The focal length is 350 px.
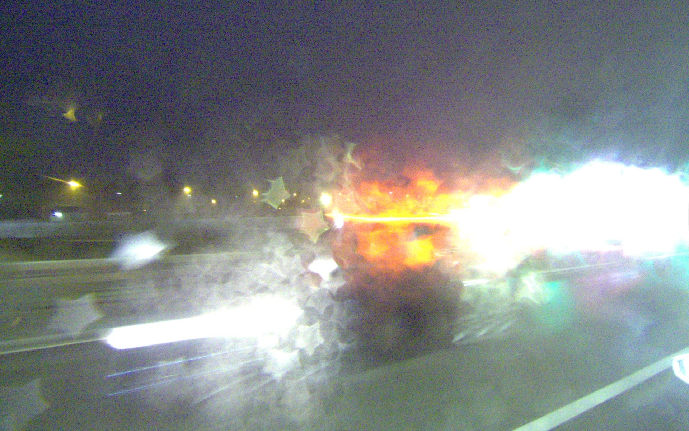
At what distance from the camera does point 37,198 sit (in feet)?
32.7

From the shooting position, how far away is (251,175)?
11.2 meters

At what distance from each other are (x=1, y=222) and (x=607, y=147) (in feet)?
64.3

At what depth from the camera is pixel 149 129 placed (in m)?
12.0

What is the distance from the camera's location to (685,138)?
20.7 meters

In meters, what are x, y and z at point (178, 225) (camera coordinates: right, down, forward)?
(-4.79, 0.19, 10.06)

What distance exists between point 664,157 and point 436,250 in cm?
2495

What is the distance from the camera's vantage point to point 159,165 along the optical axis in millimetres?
11797

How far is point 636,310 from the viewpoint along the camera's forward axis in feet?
19.2

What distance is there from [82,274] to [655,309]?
29.3ft

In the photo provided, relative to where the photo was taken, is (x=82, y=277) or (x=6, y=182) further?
(x=6, y=182)

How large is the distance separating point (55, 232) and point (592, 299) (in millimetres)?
11596

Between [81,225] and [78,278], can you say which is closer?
[78,278]

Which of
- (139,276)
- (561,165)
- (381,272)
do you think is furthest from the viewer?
(561,165)

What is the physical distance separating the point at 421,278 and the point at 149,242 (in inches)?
331

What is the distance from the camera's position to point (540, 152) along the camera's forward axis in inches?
568

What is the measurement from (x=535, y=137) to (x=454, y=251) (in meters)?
12.3

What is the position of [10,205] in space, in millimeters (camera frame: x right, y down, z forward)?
(-8452, -298, 8866)

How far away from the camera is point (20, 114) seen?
9846 mm

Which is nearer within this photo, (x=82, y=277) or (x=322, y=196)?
(x=82, y=277)

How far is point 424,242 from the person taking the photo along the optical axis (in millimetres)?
4048

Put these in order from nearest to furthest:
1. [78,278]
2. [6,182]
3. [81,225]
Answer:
[78,278] → [81,225] → [6,182]

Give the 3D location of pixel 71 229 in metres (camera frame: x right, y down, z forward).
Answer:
(-6.66, 0.27, 8.52)
